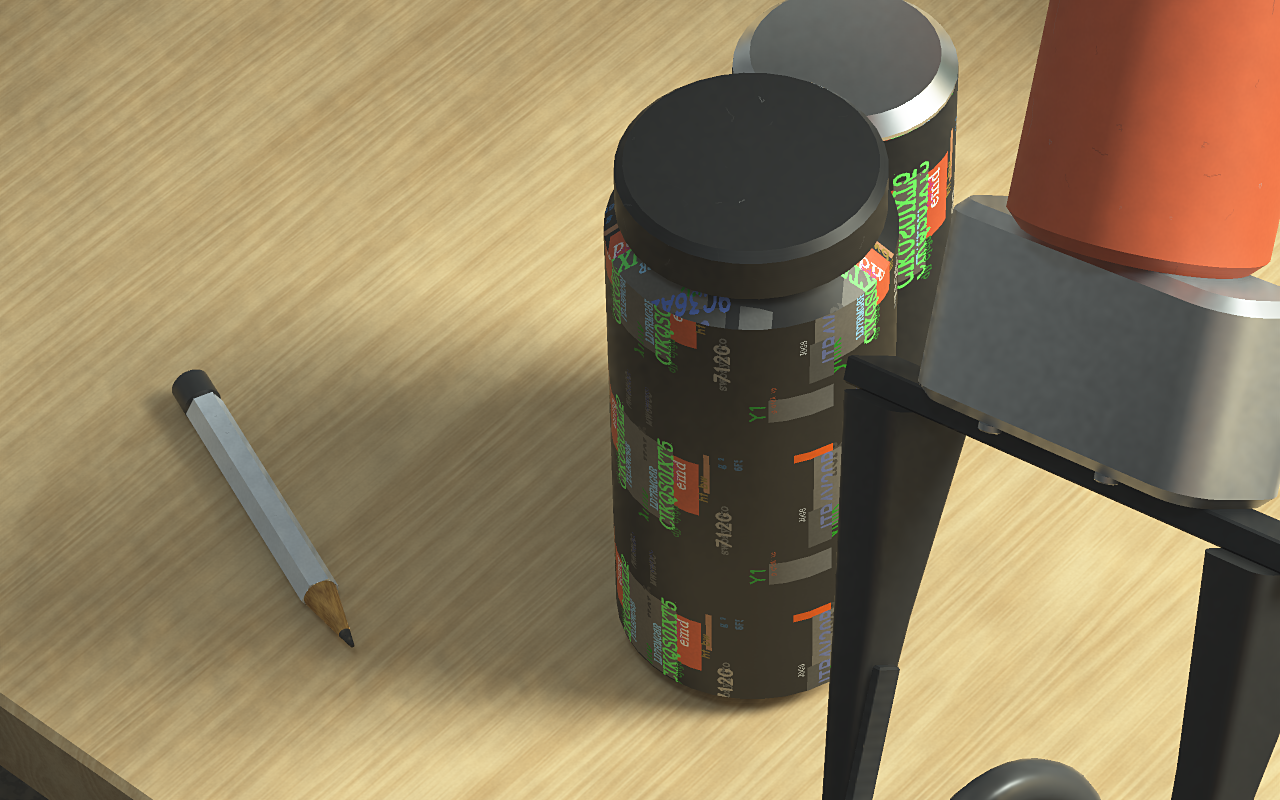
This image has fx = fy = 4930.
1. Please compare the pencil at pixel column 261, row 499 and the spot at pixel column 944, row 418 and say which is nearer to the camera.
spot at pixel column 944, row 418
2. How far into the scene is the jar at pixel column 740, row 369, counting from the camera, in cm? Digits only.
110.4
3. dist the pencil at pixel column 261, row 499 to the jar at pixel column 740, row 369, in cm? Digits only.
17.5
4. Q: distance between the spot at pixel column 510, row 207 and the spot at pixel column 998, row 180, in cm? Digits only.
13.0
